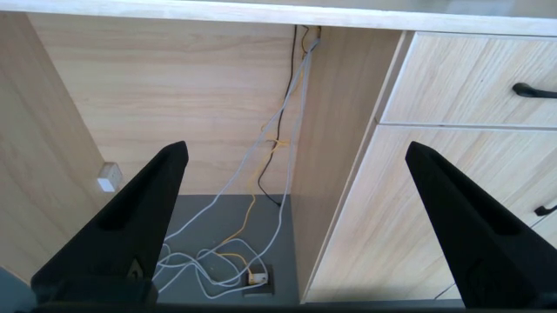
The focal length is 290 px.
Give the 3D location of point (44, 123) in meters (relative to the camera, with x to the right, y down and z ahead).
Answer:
(-0.686, -0.140, 0.864)

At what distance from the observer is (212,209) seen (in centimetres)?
131.4

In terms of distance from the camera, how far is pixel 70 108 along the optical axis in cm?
96.8

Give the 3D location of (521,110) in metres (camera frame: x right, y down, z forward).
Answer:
(0.323, -0.080, 0.397)

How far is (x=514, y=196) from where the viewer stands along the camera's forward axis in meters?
0.545

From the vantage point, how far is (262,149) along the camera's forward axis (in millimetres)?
1168

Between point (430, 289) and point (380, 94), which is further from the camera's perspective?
point (430, 289)

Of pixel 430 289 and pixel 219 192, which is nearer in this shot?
pixel 430 289

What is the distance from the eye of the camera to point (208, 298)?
1099mm

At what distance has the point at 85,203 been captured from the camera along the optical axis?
1.074m

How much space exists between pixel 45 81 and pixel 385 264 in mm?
1078

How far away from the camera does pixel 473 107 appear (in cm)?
39.1

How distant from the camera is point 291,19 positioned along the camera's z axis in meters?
0.297

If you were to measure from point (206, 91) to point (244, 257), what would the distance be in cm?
65.4

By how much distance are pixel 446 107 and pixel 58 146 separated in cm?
105.3

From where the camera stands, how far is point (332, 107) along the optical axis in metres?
0.634

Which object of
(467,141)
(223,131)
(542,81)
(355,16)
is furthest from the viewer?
(223,131)

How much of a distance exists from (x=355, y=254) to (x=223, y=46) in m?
0.683

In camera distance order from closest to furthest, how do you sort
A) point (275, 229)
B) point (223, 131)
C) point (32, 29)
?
point (32, 29), point (223, 131), point (275, 229)

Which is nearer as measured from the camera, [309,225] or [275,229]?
[309,225]

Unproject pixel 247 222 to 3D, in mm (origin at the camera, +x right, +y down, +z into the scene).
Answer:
(-137, 227, 1280)

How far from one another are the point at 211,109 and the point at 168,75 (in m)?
0.179

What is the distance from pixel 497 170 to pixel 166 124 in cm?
97.8
